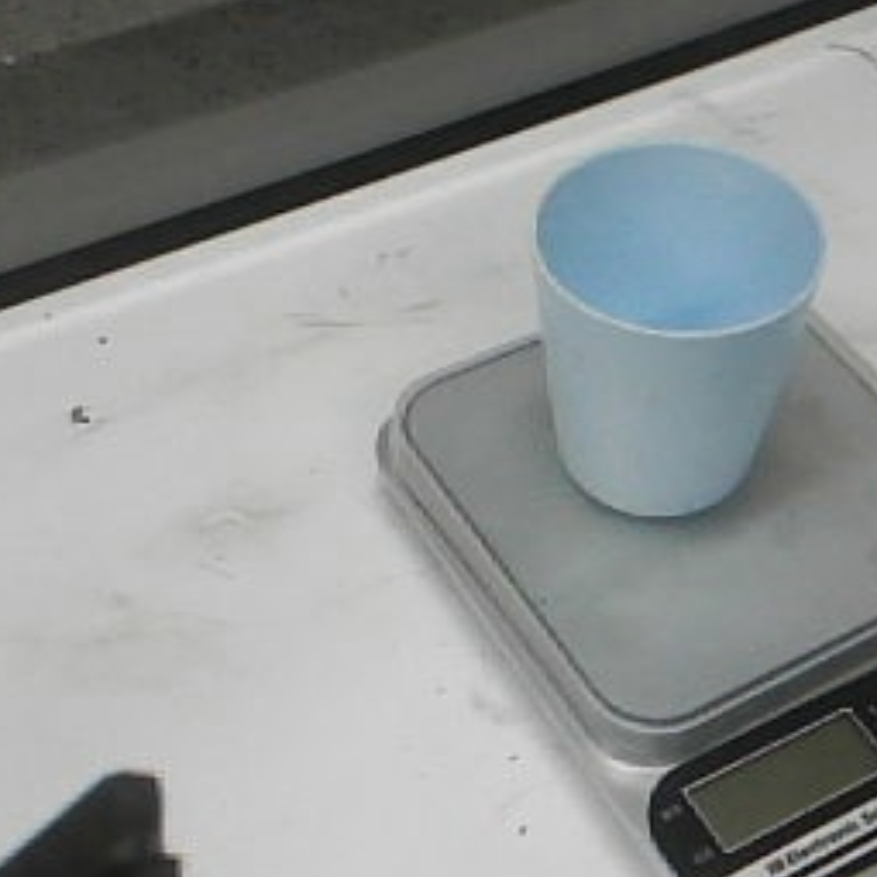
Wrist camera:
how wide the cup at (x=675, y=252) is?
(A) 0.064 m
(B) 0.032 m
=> A
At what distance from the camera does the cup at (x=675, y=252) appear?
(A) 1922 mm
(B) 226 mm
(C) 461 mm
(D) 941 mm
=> C
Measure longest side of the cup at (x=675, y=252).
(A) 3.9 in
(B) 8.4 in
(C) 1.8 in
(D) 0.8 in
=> A
